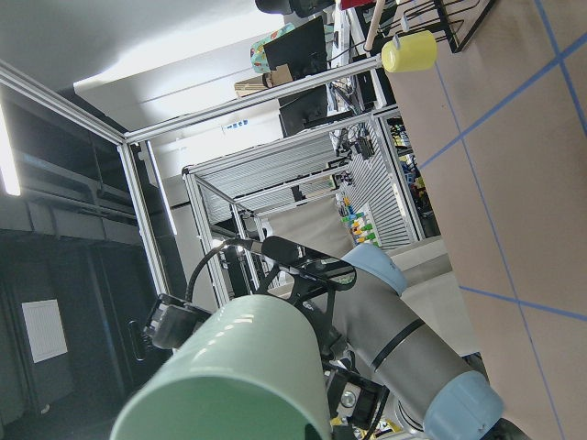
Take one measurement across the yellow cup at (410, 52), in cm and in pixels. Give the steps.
Physical size ~ 10.3 cm
Endpoints: (381, 58), (436, 47)
Size in pixels = sqrt((436 - 381)**2 + (58 - 47)**2) = 56 px
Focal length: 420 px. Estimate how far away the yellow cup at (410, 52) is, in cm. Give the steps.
Depth = focal length * physical size / size in pixels = 420 * 10.3 / 56 = 77.2 cm
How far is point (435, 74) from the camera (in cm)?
102.7
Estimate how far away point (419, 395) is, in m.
0.419
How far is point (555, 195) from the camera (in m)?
0.697
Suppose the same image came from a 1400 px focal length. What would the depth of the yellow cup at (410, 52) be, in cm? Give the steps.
Depth = focal length * physical size / size in pixels = 1400 * 10.3 / 56 = 257.5 cm
